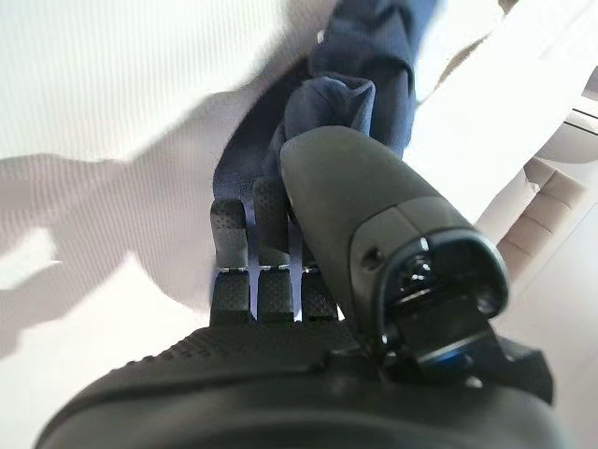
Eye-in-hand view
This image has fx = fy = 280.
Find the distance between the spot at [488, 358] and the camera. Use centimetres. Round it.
5 centimeters

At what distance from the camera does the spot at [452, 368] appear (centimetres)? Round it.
5 centimeters

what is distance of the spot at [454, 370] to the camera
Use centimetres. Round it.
5 centimeters

